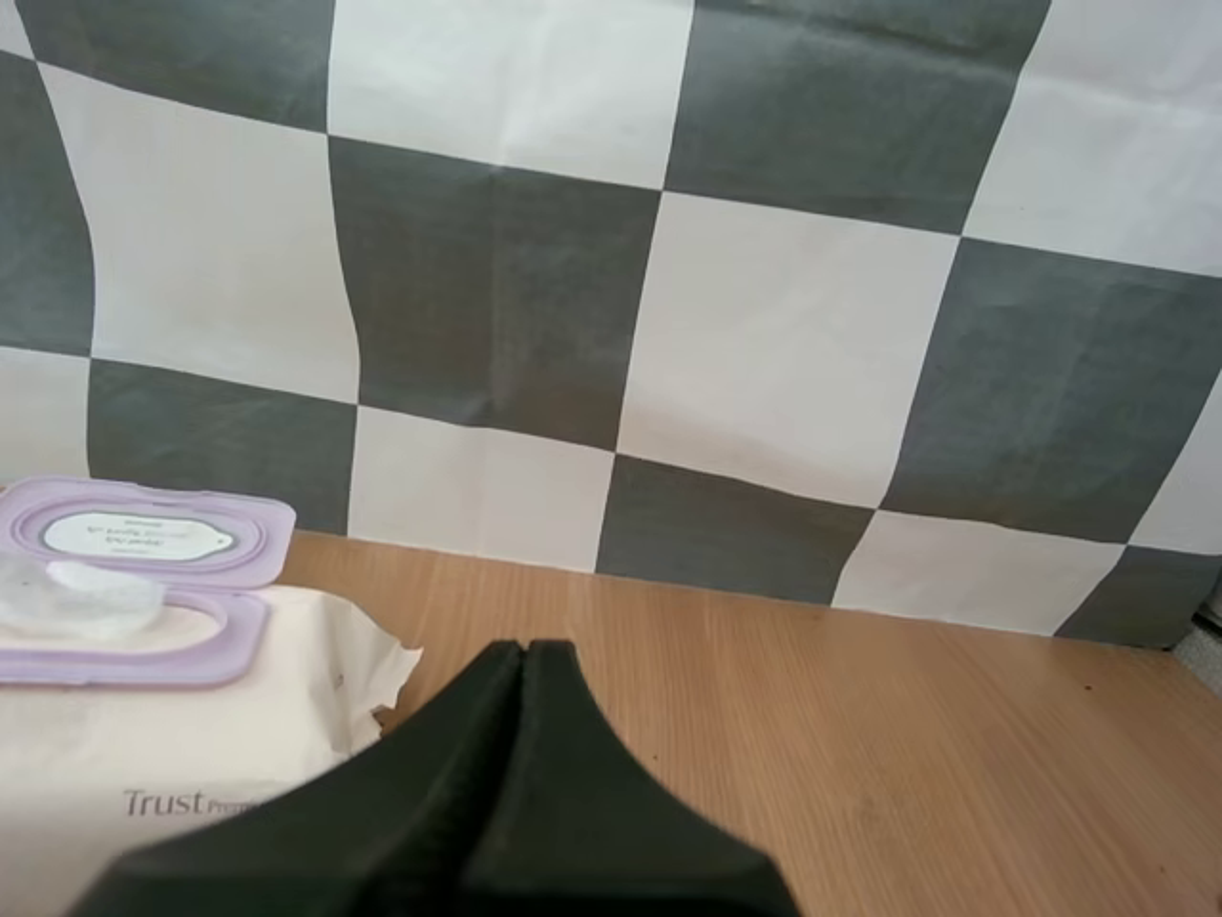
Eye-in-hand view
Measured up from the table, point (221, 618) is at 3.1 inches.
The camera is 9.8 inches above the table.
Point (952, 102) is 11.6 inches above the table.
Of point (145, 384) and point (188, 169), point (188, 169) is higher.
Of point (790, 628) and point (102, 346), point (790, 628) is lower.
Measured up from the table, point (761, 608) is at 0.0 inches.
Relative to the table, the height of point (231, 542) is 2.8 inches.
